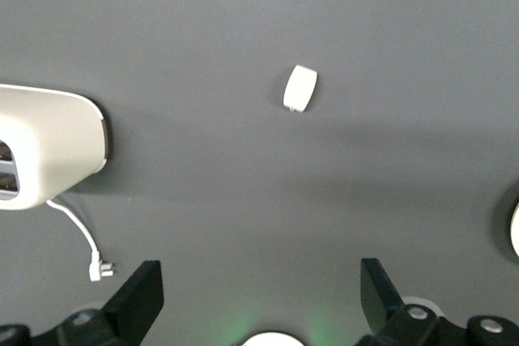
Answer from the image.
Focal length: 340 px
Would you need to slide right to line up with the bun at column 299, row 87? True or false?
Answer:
true
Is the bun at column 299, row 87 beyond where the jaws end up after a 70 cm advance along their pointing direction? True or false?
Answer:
false
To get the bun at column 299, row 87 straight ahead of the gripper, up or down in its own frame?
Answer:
up
